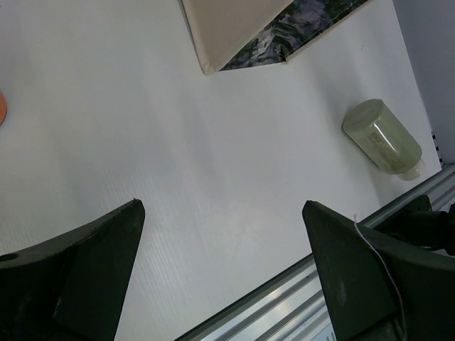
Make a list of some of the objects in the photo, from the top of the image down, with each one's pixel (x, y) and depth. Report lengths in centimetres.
beige fabric box: [227, 34], 30.1 cm
orange round object: [3, 104], 22.9 cm
green plastic bottle: [370, 124], 41.3 cm

